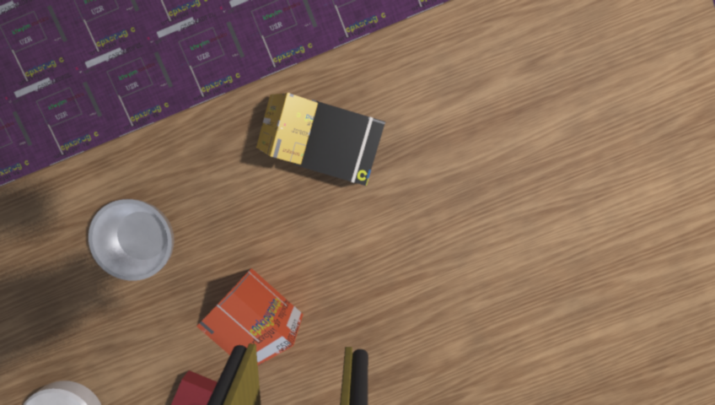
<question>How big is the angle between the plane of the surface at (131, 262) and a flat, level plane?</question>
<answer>49°.</answer>
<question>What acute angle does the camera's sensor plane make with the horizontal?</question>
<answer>7°.</answer>
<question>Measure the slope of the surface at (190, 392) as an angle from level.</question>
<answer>0°.</answer>
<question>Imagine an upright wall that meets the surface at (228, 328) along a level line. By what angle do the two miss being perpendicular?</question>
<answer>39°.</answer>
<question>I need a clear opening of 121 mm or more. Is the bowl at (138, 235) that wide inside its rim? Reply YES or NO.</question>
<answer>NO.</answer>
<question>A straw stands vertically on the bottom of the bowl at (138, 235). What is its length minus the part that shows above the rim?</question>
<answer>25 mm.</answer>
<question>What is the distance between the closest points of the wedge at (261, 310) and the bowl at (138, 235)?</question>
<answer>72 mm.</answer>
